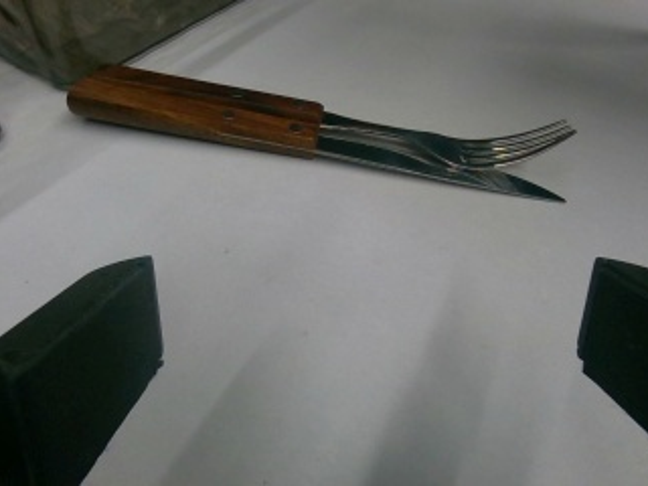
Which is further off, the knife located at (203,110) or the surface at (100,416)?
1. the knife located at (203,110)
2. the surface at (100,416)
-> 1
Work out how much farther the surface at (262,150) lies from the camera than the surface at (497,284) does.
1. 11.2 cm
2. 2.6 cm
3. 5.4 cm
4. 1.3 cm
-> 2
What's the z-distance of the surface at (310,256) from the camera?
1. 4.5 cm
2. 2.4 cm
3. 15.4 cm
4. 8.3 cm
-> 3
is the surface at (312,401) nearer to camera compared to the surface at (369,165)
1. No
2. Yes
-> 2
Checking: how far is the surface at (438,138) from my camera right now?
1. 31.6 cm
2. 19.6 cm
-> 2
